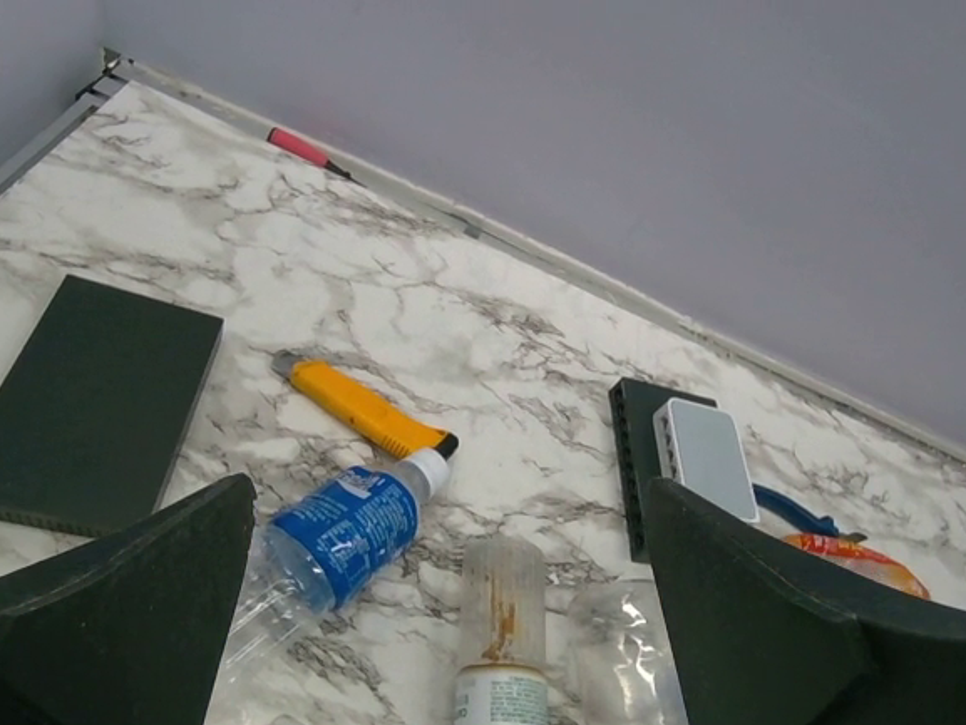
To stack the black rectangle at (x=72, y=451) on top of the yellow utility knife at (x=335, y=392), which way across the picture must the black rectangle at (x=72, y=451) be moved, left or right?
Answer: right
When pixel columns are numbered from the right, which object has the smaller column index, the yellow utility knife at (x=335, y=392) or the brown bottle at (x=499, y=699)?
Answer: the brown bottle
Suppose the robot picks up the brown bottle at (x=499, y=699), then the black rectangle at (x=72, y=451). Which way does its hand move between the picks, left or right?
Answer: left
